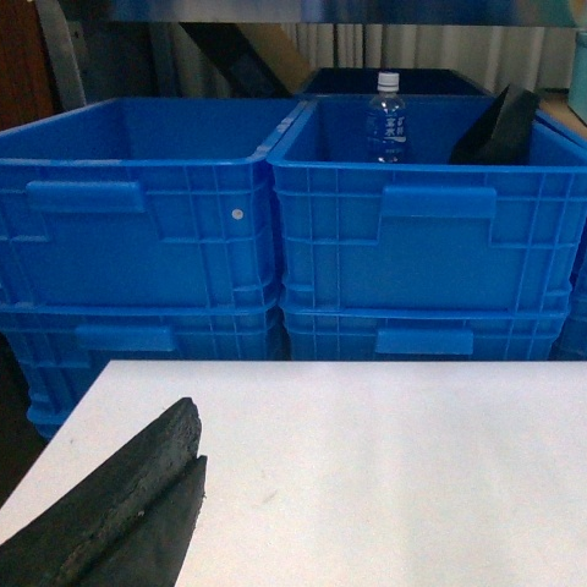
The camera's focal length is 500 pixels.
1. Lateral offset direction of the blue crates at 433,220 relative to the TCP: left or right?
right
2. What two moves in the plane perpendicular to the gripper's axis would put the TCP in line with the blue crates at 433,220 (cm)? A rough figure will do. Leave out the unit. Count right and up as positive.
(6, -10)
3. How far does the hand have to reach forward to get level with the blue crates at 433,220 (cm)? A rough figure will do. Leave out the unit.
37
